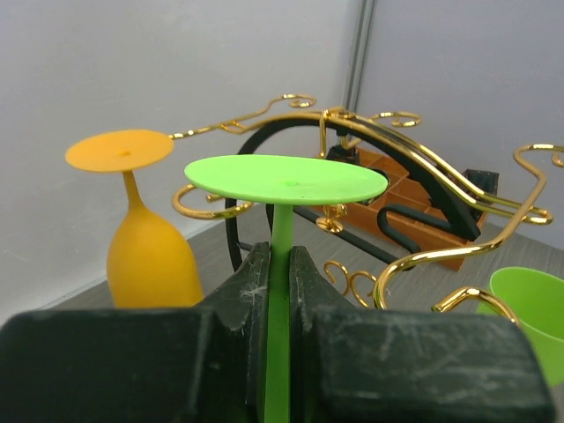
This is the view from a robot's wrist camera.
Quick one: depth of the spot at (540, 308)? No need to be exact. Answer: 31 cm
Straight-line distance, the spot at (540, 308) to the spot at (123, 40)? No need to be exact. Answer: 53 cm
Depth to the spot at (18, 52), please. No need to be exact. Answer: 34 cm
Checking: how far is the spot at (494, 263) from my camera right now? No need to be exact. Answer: 58 cm
